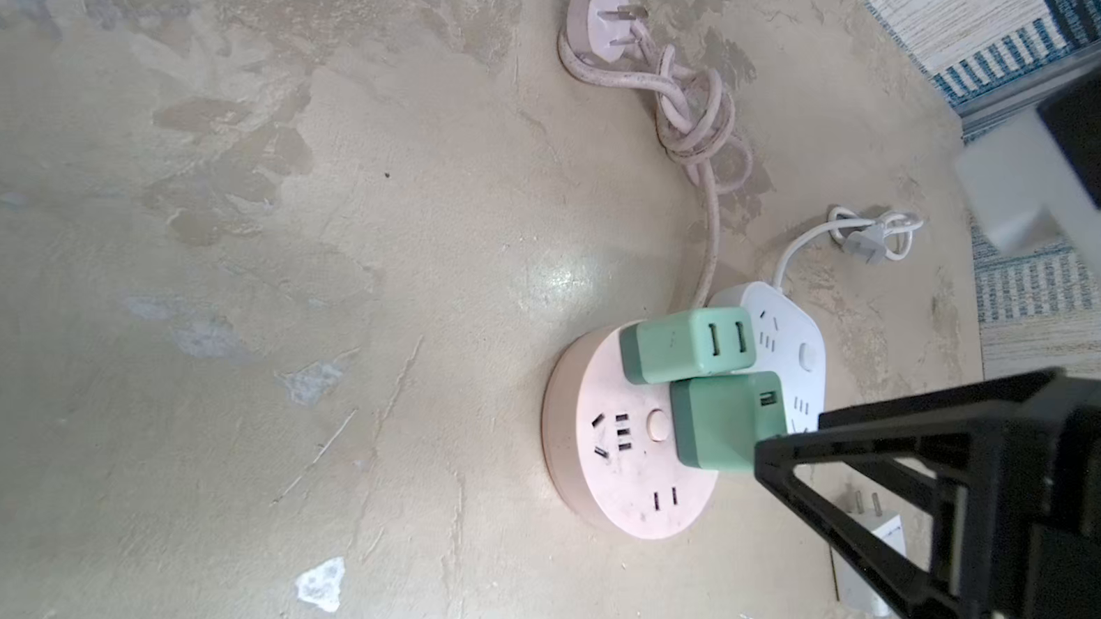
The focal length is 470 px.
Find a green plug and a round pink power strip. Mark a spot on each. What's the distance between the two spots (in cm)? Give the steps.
Green plug: at (726, 410), depth ≈ 20.9 cm
Round pink power strip: at (624, 482), depth ≈ 21.5 cm
Gap in the image plane ≈ 5.5 cm
Depth gap = 21.5 − 20.9 = 0.6 cm
Straight-line distance = √(gap in the image plane² + depth gap²) = √(5.5² + 0.6²) = 5.5 cm
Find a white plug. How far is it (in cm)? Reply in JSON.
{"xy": [600, 12], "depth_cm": 24.8}
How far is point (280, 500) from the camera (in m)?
0.168
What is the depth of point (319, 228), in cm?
18.6
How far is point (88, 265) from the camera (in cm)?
14.8
